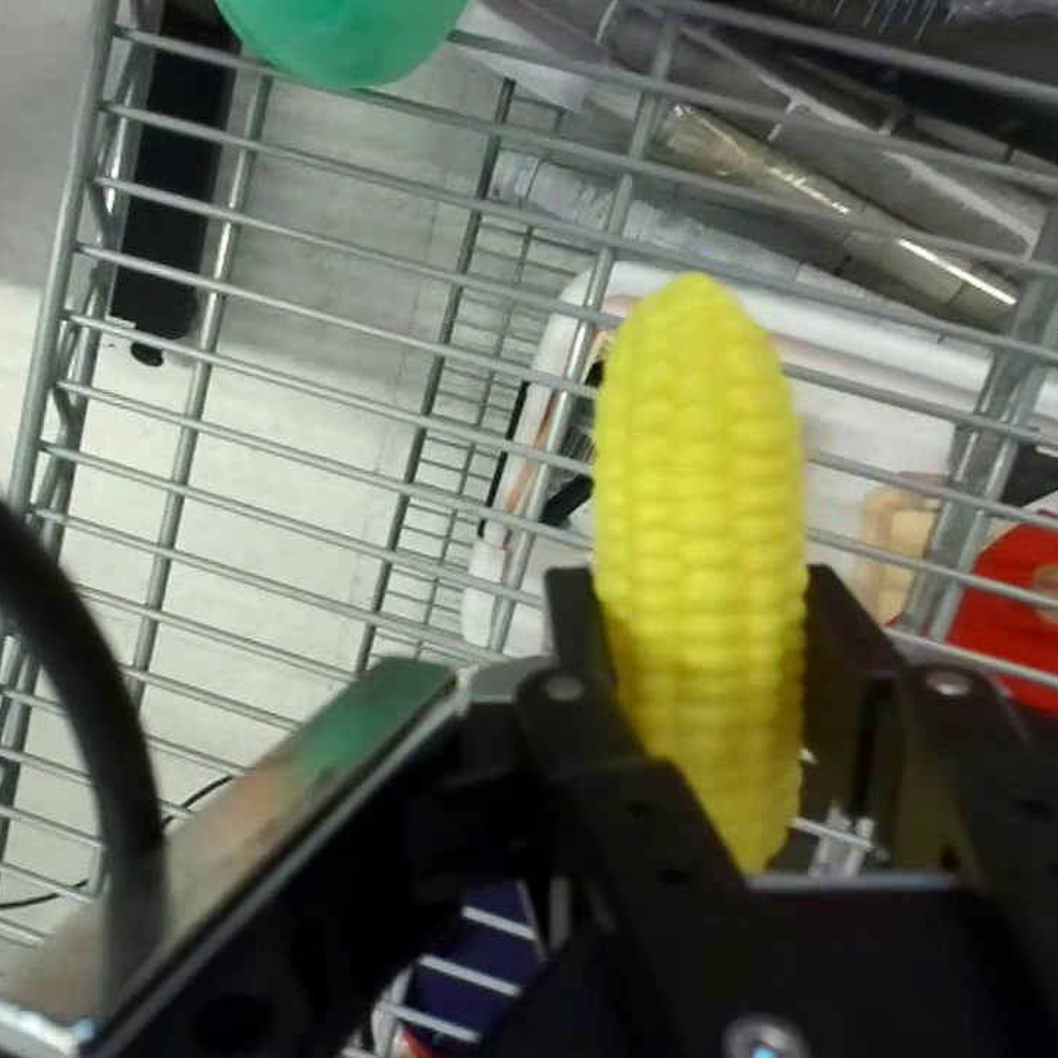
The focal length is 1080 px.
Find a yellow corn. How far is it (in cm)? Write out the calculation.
Pixel: (697, 443)
Opposite edges: (592, 572), (807, 574)
Span in the image = sqrt((807 - 592)**2 + (574 - 572)**2) = 215 px
Actual span ~ 3.0 cm
Depth = focal length * actual span / span in the image = 1080 * 3.0 / 215 = 15.1 cm
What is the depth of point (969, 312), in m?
0.74
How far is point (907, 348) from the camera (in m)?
0.66
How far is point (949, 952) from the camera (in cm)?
8.7
